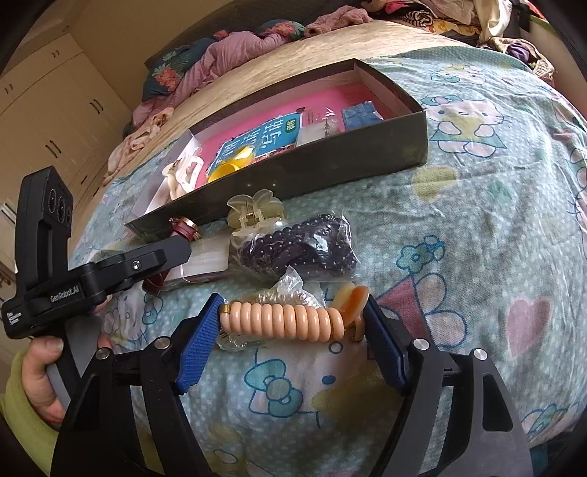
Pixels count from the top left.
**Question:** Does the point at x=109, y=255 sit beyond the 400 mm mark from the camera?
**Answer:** No.

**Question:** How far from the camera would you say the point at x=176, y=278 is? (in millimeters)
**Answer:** 157 mm.

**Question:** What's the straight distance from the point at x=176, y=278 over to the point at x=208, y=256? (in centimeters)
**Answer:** roughly 3.2 cm

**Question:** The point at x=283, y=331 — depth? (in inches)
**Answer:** About 4.0 in from the camera.

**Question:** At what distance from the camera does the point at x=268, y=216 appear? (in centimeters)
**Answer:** Maybe 15.2 cm.

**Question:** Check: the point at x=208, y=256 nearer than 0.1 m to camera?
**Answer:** No.

